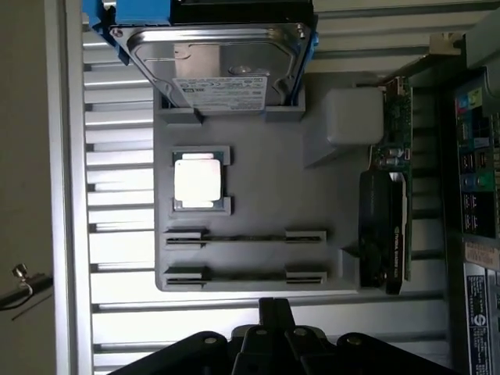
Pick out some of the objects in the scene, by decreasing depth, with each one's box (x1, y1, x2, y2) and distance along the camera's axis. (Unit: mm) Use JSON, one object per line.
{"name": "gray plastic tray", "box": [154, 74, 368, 291], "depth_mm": 292}
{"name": "computer processor chip", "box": [174, 159, 222, 208], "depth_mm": 280}
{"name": "computer motherboard", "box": [455, 81, 500, 238], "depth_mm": 253}
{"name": "computer motherboard", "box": [359, 77, 412, 294], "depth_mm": 222}
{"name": "silver hard drive", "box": [111, 23, 311, 112], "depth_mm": 182}

